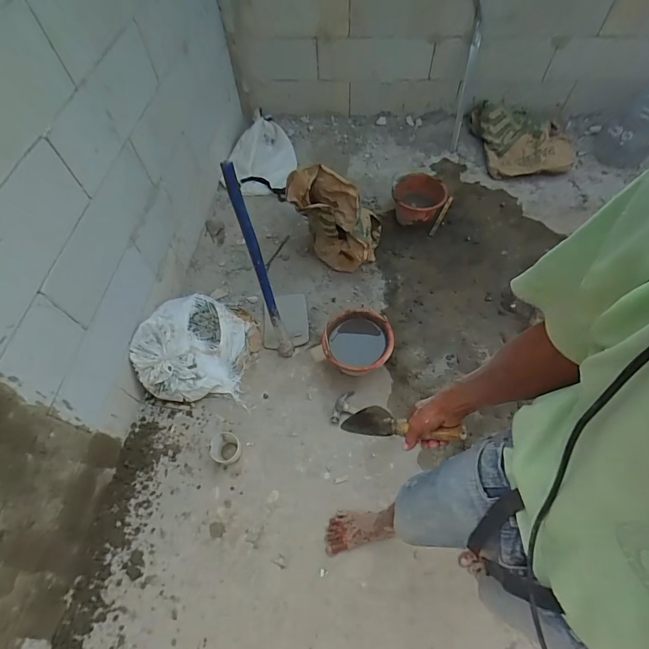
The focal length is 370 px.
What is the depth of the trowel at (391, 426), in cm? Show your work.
Endpoints: (344, 420), (466, 433)
Physical size ≈ 24.4 cm
Size in the image = √((466 − 344)² + (433 − 420)²) = 123 px
Distance from the camera = focal length × physical size ÷ size in the image = 370 × 24.4 ÷ 123 = 73.4 cm
